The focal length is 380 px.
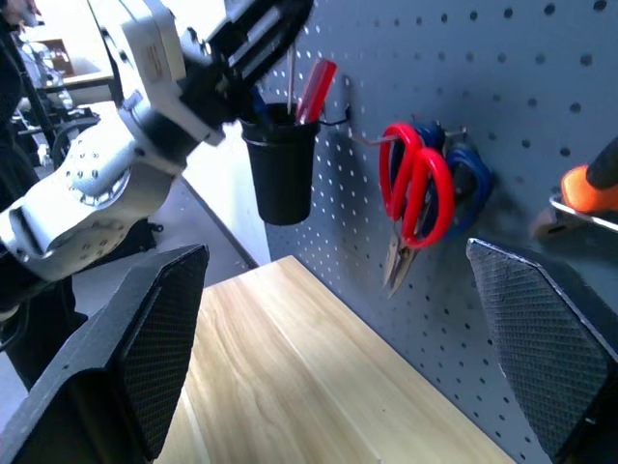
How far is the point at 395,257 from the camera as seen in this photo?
1.246 ft

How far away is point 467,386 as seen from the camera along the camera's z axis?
0.357m

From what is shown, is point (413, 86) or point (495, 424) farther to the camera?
point (495, 424)

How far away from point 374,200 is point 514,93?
0.181 meters

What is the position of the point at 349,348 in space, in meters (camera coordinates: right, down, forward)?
(0.058, 0.145, 0.468)

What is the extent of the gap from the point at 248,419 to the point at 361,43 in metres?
0.385

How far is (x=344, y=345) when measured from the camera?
47.2cm

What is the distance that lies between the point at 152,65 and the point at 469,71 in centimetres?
19.2

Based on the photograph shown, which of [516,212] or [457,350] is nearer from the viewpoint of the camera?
[516,212]

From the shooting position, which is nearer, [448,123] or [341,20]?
[448,123]

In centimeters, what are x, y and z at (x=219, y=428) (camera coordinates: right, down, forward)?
(-8.6, 20.8, 39.8)

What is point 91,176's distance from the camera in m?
0.243

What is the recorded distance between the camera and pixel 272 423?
39.3 cm

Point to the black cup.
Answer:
(281, 161)

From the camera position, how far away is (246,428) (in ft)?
1.290

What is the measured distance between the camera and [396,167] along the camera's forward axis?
28.6 centimetres

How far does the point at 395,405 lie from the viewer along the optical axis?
1.284ft

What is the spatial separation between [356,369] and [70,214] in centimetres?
33.4
